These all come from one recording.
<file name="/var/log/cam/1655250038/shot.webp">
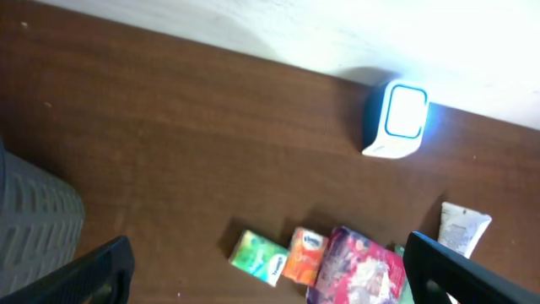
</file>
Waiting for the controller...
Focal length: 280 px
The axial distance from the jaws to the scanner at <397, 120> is 0.363 metres.
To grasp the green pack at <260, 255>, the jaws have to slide left.
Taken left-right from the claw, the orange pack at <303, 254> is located 0.051 metres right.
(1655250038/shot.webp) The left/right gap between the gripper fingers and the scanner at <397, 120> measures 0.210 metres right.
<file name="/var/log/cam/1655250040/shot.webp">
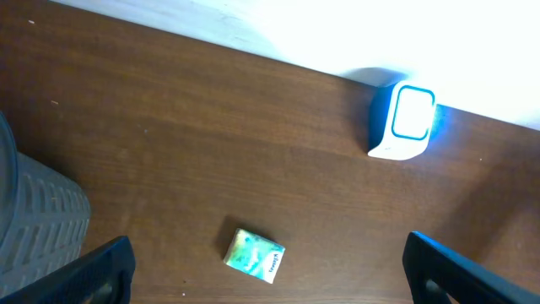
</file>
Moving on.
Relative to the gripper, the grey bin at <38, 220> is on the left.
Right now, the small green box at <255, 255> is 0.315 metres from the gripper tips.
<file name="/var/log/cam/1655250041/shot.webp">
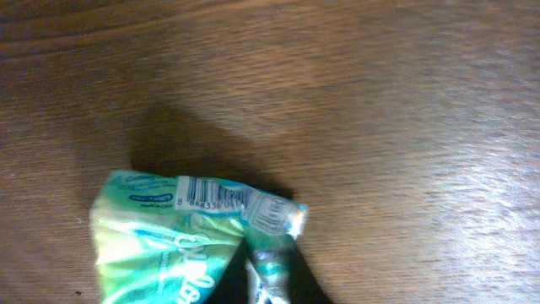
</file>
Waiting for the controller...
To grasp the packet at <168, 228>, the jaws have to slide left.
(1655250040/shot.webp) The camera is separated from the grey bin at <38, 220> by 0.209 metres.
